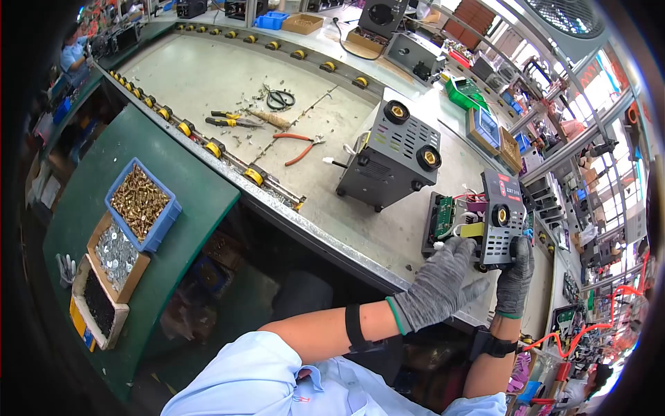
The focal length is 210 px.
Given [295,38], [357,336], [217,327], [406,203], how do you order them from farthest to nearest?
[217,327]
[295,38]
[406,203]
[357,336]

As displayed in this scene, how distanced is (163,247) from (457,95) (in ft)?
3.801

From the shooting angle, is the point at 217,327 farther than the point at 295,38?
Yes

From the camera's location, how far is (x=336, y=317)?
0.284 meters

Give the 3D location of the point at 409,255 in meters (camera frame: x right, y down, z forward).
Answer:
(0.158, 0.107, 0.458)

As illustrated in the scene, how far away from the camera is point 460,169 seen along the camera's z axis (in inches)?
24.56

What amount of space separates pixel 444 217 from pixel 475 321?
1.010ft

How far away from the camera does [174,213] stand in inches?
12.87

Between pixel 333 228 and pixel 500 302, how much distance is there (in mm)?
378

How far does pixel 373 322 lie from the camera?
0.271 meters

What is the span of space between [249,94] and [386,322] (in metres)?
0.755

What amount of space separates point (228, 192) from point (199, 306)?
770mm

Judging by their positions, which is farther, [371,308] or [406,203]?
[406,203]

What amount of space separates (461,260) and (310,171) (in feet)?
1.404

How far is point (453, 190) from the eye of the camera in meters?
0.580

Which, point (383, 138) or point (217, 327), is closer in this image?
point (383, 138)

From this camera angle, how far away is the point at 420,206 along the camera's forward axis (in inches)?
20.16

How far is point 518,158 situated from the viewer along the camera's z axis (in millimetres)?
720

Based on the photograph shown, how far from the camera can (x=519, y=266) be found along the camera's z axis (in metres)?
0.257

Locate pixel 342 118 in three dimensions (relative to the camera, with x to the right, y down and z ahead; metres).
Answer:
(0.009, -0.303, 0.667)

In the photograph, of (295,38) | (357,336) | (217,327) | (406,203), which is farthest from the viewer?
(217,327)

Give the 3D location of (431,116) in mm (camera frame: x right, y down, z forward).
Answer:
(356, -359, 715)

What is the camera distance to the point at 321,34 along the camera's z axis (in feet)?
2.542
